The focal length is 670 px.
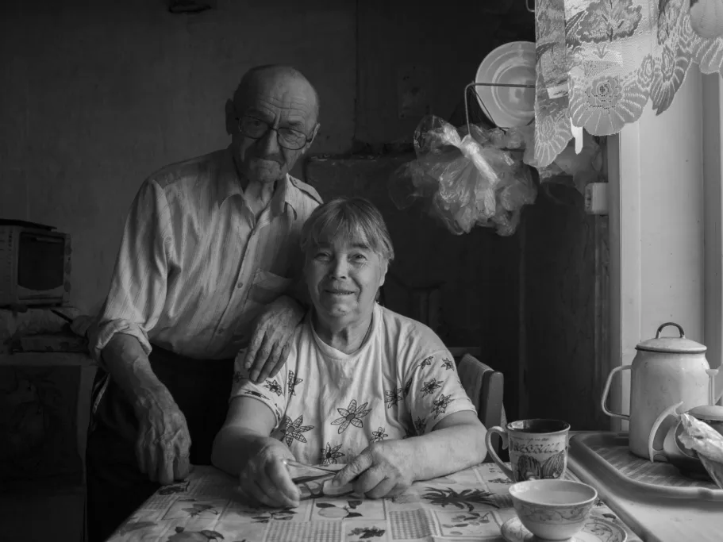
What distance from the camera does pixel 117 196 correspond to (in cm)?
381

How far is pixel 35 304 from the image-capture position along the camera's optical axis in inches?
138

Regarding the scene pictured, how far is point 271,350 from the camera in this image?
1474 millimetres

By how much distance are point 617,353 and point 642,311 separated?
124mm

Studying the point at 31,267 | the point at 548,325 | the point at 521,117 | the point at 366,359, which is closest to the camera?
the point at 366,359

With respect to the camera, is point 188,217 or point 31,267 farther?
point 31,267

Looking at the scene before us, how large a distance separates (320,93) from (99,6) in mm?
1344

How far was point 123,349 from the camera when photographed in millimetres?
1560

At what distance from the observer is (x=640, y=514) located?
3.56ft

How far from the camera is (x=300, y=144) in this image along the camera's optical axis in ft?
5.51

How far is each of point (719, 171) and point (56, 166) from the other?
3.41m

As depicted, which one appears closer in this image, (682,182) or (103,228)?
(682,182)

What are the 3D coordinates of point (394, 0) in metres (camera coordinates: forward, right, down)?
(3.70, 0.18, -1.49)

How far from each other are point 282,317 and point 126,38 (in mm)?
2873

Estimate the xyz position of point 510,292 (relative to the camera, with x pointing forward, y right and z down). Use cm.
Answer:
(319, 71, 10)

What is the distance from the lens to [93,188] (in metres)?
3.80

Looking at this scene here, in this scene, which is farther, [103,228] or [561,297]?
[103,228]

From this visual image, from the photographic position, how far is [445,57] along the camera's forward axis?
3.69 m

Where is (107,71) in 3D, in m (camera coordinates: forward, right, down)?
(3.79, -1.44, -1.13)

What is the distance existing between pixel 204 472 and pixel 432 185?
46.1 inches

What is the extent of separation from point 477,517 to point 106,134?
339 cm

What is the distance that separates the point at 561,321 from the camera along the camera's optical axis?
223cm

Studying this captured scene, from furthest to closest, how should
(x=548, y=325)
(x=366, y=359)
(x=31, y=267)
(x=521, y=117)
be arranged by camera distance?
(x=31, y=267)
(x=548, y=325)
(x=521, y=117)
(x=366, y=359)
